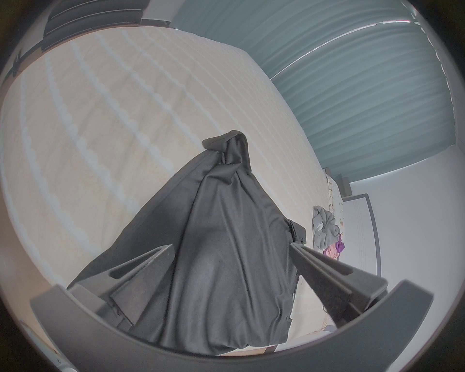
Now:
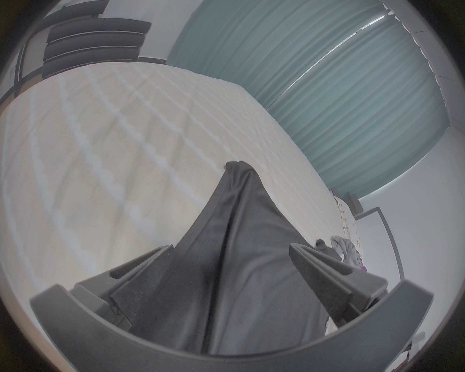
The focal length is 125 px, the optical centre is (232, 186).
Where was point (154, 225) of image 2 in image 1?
[159, 150]
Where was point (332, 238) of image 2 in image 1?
[314, 207]
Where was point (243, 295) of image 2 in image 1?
[222, 217]
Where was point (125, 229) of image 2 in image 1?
[137, 150]
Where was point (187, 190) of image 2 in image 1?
[186, 130]
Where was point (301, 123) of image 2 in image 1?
[304, 98]
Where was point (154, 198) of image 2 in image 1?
[160, 132]
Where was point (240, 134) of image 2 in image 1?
[237, 95]
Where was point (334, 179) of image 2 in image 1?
[328, 159]
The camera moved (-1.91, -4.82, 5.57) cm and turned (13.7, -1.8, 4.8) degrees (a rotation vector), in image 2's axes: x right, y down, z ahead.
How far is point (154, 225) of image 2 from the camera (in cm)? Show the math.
Match in image 1: (159, 150)
Lens distortion: too large to triangulate
Depth ~ 12.7 cm
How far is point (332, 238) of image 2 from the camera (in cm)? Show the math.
Match in image 1: (314, 207)
Lens distortion: too large to triangulate
Depth ~ 48.9 cm
